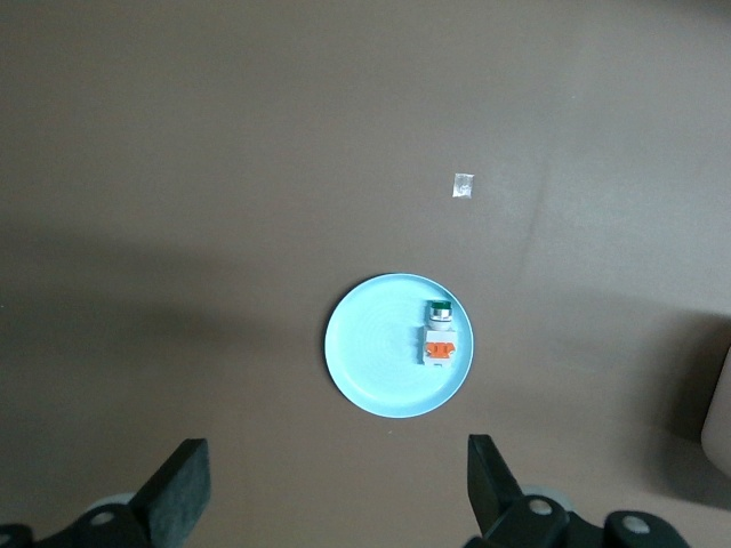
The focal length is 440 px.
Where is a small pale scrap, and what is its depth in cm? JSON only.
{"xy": [463, 179], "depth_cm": 54.1}
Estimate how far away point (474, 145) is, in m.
0.536
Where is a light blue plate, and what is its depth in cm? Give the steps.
Position in the image: (374, 337)
Opposite edges: (324, 345), (473, 345)
Apparent size = 473 − 324 = 149 px
Real size ≈ 18.7 cm
Depth = focal length × real size / apparent size = 440 × 18.7 / 149 = 55.2 cm
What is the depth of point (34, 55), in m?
0.521
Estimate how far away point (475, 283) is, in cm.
55.6
